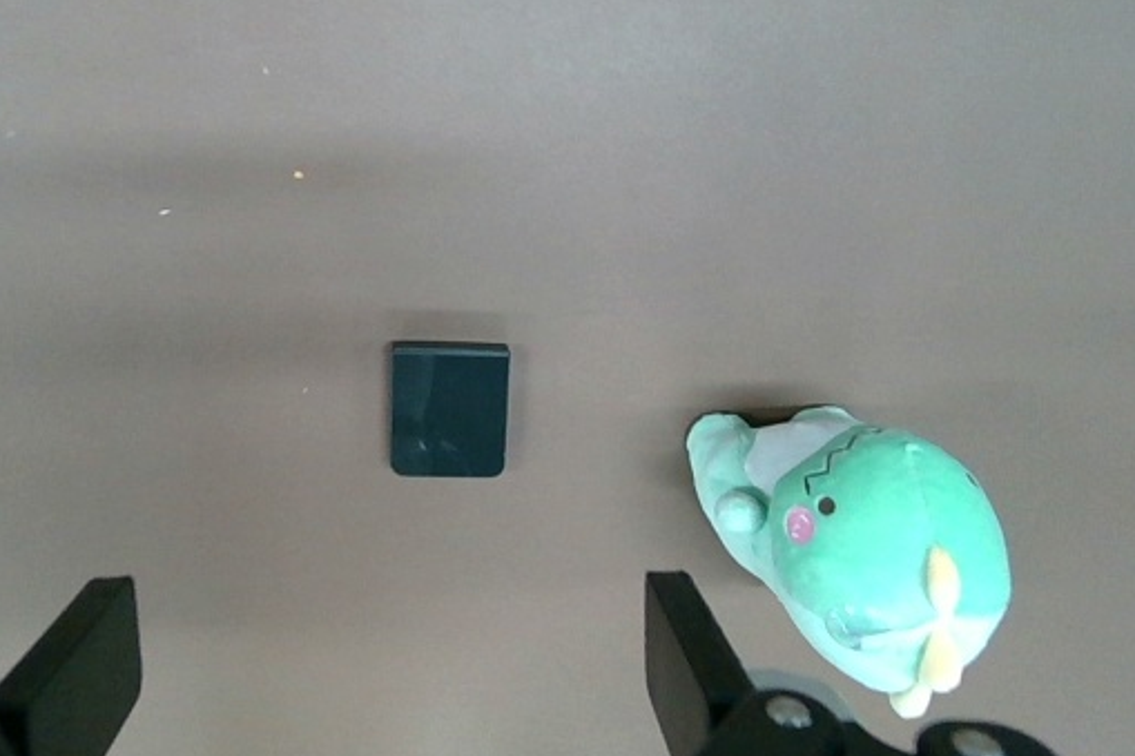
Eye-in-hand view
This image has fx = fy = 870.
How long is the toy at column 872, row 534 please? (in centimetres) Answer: 14.9 cm
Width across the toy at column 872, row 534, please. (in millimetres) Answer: 104 mm
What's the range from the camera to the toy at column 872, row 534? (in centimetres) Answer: 37.9 cm
